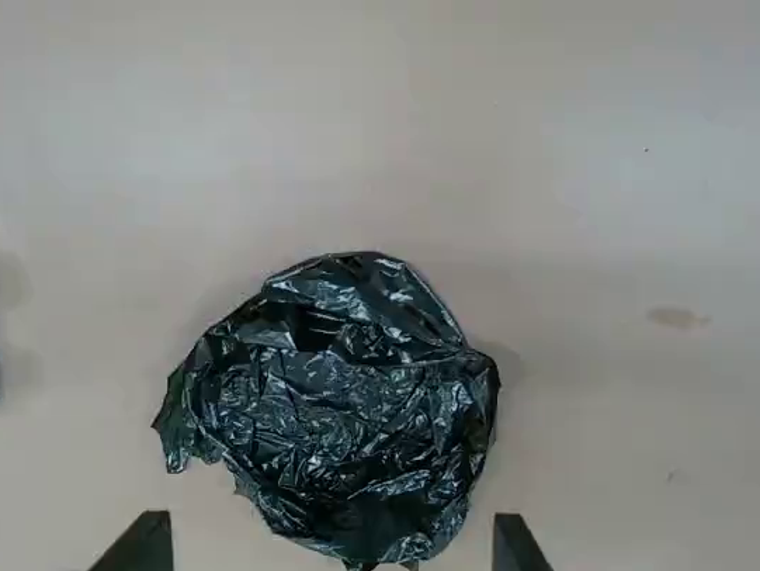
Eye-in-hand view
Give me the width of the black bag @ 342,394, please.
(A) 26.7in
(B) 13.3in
B
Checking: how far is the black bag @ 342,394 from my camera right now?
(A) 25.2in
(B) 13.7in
A
